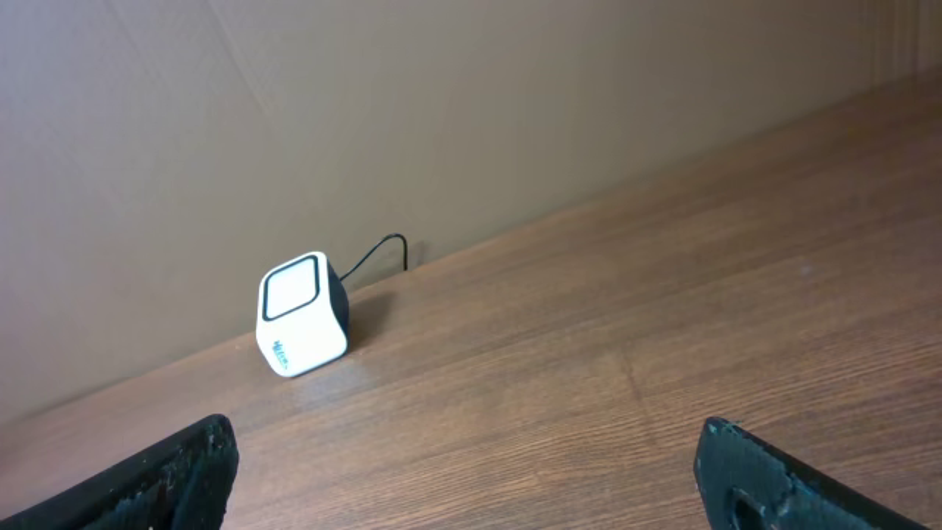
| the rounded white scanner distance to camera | 19.7 in |
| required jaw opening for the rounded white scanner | 4.1 in |
